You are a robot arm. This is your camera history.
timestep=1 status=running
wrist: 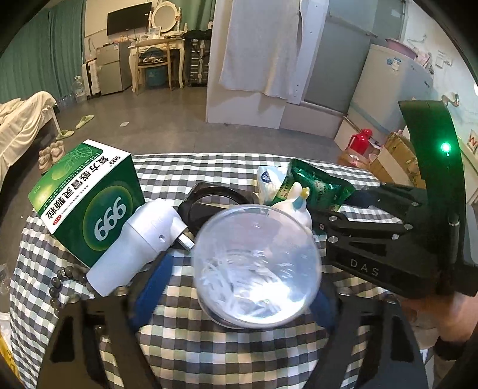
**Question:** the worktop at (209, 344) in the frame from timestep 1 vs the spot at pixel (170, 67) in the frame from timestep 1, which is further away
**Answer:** the spot at pixel (170, 67) in the frame from timestep 1

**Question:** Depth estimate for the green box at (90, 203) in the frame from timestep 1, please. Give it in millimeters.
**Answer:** 103 mm

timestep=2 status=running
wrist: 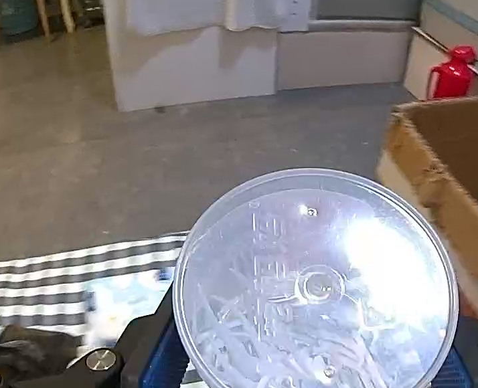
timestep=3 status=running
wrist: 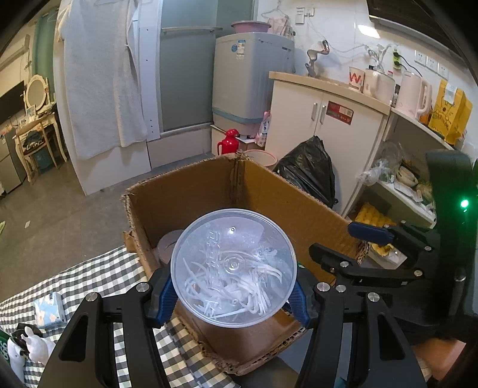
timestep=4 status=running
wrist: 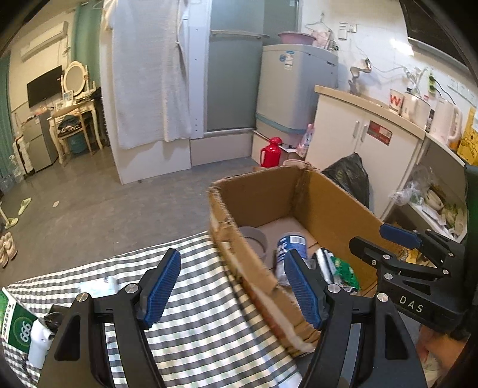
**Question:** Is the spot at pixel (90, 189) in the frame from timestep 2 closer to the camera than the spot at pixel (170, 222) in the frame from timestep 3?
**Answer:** no

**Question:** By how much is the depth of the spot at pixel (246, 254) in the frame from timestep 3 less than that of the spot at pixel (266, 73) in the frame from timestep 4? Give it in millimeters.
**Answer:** 1043 mm

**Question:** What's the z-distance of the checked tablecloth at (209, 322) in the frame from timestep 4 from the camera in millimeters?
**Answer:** 209 mm

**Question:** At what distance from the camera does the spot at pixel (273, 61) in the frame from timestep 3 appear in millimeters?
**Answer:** 915 mm

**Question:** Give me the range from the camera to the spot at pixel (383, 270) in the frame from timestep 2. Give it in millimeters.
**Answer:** 83 mm

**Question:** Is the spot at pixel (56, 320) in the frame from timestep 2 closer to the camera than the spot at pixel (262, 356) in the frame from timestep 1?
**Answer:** no

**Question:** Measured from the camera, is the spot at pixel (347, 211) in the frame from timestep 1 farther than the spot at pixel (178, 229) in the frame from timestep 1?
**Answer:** yes

